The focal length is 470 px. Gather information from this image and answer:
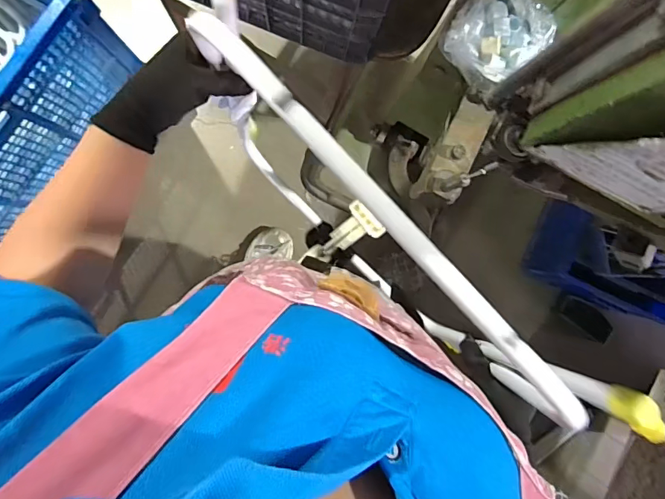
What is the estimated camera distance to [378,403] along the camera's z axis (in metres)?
0.258

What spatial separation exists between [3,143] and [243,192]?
76.1 centimetres

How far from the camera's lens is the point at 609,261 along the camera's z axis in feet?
4.123

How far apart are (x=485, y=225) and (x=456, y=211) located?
108mm

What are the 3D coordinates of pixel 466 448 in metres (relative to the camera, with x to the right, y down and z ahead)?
(0.075, 0.109, 0.265)

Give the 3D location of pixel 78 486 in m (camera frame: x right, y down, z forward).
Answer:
(-0.095, 0.088, 0.192)

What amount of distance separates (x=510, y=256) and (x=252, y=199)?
2.962ft

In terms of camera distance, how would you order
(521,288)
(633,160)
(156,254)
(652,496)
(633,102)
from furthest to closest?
(521,288), (156,254), (652,496), (633,160), (633,102)

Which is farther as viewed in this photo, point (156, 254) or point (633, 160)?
point (156, 254)

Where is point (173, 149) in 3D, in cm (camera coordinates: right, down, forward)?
(-49.1, -31.8, 147.1)

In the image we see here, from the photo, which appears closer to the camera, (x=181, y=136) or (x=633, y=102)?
(x=633, y=102)

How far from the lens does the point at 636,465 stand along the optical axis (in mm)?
723

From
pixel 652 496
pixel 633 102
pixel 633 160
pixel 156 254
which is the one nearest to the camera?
pixel 633 102

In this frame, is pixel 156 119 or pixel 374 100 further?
pixel 374 100

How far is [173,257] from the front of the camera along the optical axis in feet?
4.737

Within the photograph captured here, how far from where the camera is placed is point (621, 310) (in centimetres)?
144.3

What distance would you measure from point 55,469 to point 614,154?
259 millimetres

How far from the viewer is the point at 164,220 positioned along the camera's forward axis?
151.2cm

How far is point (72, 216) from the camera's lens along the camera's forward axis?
0.398 m

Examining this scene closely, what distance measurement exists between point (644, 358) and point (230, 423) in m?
1.637

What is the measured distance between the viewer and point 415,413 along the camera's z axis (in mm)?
260

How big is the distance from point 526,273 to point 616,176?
144.9cm

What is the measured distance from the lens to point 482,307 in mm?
312
